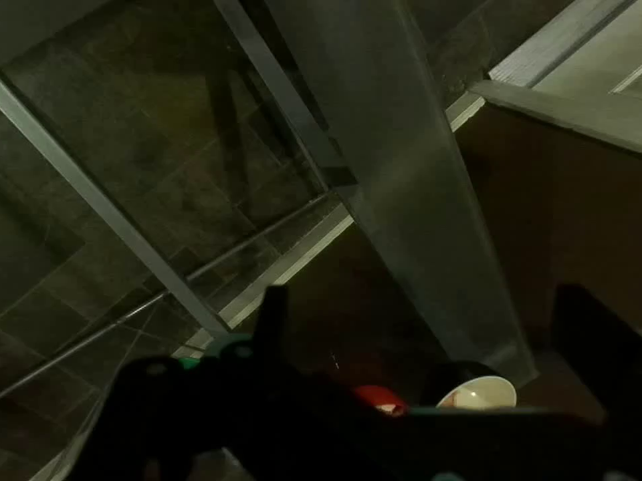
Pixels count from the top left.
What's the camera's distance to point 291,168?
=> Somewhere near 48 in.
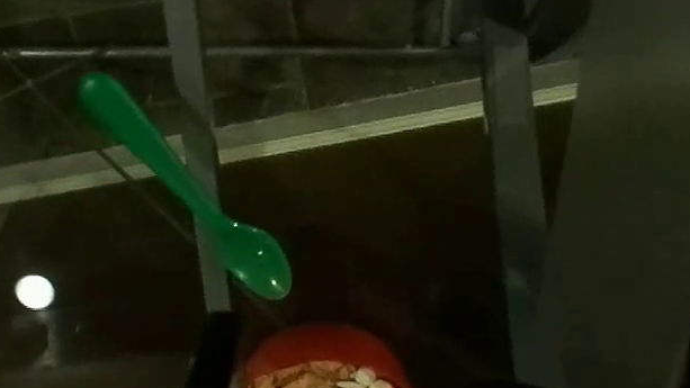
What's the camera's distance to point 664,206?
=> Somewhere near 18 in.
